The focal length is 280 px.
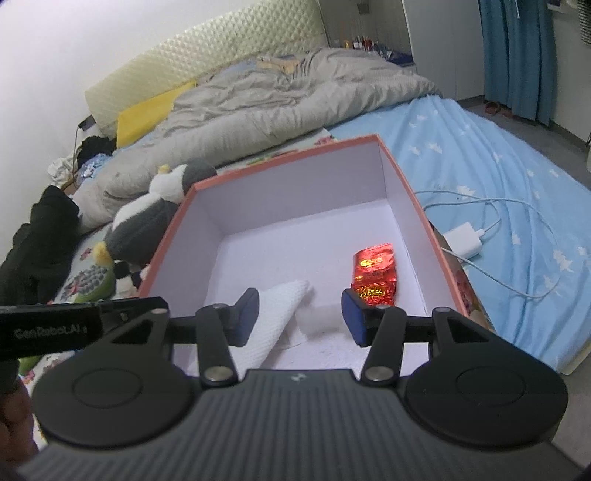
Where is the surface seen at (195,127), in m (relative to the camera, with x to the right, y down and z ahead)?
(-0.366, -0.365, 0.872)

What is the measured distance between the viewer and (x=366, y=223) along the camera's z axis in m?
0.407

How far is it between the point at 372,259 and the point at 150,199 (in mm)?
426

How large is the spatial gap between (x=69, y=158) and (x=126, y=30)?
1032 millimetres

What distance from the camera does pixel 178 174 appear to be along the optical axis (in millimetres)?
507

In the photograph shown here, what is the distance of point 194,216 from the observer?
0.410 m

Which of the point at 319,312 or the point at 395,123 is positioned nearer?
the point at 319,312

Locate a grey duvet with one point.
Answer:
[259,107]

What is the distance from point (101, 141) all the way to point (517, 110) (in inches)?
121.01

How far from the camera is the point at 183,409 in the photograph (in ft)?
0.152

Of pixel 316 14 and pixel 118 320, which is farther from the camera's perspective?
pixel 316 14

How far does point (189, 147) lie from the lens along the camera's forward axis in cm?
66.4

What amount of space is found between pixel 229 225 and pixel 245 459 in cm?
45.6

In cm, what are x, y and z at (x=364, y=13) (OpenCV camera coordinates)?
(47.9, -160.4, 152.4)

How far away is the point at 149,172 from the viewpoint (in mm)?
667

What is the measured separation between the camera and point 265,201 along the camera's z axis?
44.2cm

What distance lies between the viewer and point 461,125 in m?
0.542

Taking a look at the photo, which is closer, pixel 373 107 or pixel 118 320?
pixel 118 320
